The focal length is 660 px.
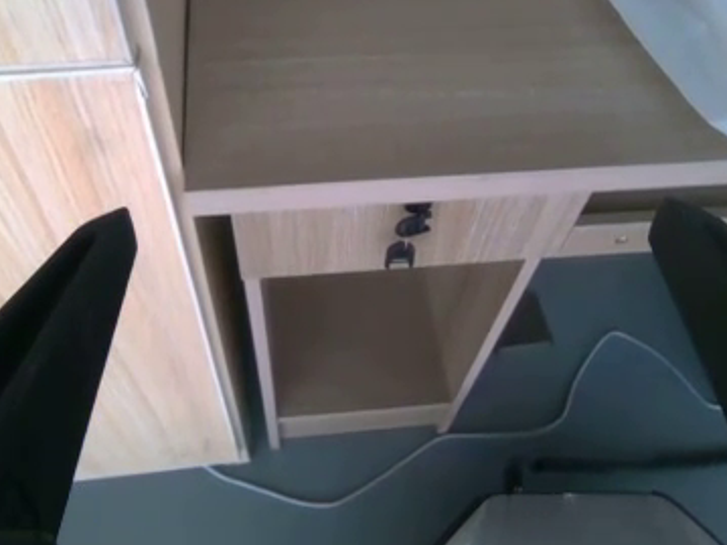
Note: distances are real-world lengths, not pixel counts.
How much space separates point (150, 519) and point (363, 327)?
17.69 inches

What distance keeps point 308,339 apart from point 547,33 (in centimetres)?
61.9

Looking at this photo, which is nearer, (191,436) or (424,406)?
(191,436)

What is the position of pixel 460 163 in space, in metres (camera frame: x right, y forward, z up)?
(0.071, 0.501, 0.082)

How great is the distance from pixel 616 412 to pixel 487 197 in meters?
0.794

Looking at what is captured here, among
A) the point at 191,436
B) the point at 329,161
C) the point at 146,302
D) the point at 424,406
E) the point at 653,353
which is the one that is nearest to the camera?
the point at 329,161

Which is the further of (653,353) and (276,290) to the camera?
(653,353)

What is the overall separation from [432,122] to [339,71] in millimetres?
91

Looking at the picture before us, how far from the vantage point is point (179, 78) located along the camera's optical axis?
0.490 m

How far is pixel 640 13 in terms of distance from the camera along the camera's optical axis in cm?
55.8

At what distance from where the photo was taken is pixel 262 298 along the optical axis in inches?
26.31

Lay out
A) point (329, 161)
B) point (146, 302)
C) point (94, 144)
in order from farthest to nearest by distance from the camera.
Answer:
point (146, 302)
point (329, 161)
point (94, 144)

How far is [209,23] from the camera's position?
1.842 feet

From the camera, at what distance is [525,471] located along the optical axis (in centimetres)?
110.6

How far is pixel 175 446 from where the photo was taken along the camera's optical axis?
0.900m

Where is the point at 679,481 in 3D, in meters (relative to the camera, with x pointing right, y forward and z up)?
(0.514, 1.123, -0.341)

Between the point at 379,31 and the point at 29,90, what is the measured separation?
1.007 ft

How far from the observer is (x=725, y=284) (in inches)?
4.20

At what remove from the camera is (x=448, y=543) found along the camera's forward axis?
1024mm

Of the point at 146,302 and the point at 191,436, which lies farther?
the point at 191,436

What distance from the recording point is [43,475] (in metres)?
0.089

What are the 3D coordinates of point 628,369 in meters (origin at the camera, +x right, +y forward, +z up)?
(0.467, 1.210, -0.173)

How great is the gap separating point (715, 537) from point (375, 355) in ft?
1.919
